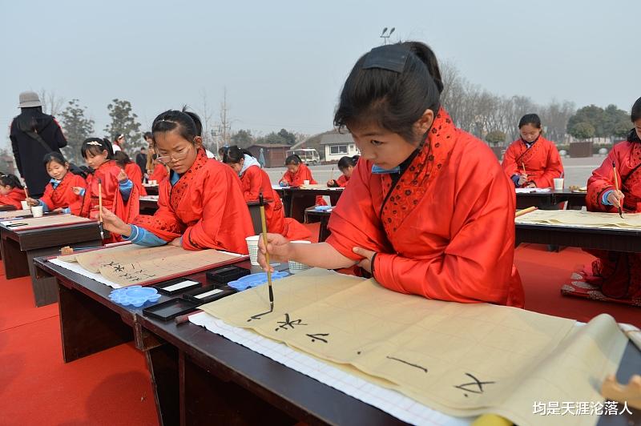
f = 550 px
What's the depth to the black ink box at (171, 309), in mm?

1203 millimeters.

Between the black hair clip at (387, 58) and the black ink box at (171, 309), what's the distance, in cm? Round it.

70 centimeters.

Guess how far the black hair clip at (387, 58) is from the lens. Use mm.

1070 millimeters.

